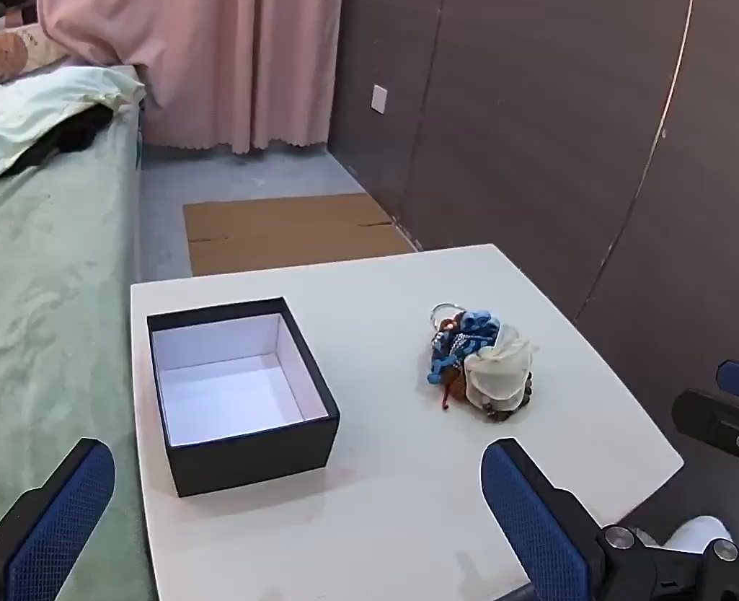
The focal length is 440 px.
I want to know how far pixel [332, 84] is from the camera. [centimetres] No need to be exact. 168 cm
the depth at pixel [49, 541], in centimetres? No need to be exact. 6 cm
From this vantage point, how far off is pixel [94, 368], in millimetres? 312 mm
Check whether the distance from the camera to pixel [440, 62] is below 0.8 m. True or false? false
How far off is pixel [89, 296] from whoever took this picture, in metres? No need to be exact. 0.37 m
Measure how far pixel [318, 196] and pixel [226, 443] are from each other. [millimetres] 1439 mm
